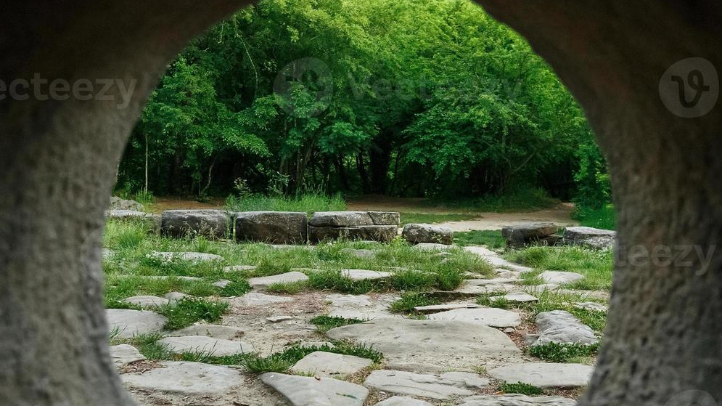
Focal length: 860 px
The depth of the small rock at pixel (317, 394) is 351 cm.
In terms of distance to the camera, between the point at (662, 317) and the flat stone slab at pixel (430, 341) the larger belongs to the flat stone slab at pixel (430, 341).
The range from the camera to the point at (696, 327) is 223 cm.
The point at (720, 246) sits 221 cm from the camera.
